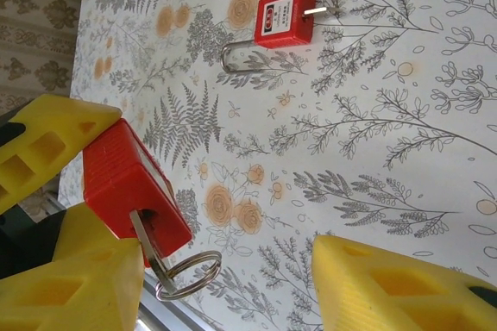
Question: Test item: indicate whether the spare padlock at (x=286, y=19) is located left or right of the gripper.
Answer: right

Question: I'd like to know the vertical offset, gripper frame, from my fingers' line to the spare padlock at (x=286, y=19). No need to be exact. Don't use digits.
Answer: three centimetres up

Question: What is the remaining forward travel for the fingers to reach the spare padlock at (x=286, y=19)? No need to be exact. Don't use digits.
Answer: twenty centimetres

